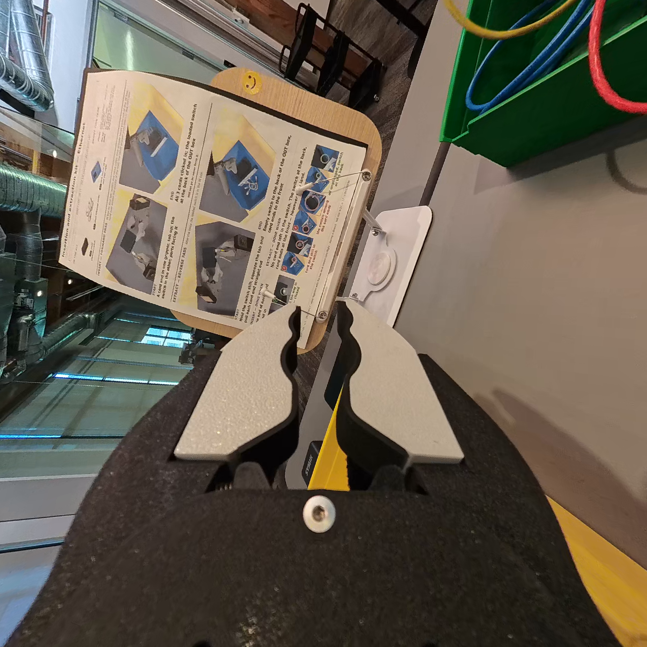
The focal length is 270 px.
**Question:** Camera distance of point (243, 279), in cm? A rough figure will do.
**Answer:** 38

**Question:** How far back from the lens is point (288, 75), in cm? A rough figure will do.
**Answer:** 214

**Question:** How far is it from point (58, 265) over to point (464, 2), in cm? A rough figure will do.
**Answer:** 579

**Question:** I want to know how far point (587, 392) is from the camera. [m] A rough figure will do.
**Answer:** 0.23

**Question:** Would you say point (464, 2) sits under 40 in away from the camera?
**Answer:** Yes.

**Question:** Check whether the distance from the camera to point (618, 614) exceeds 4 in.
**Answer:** Yes.

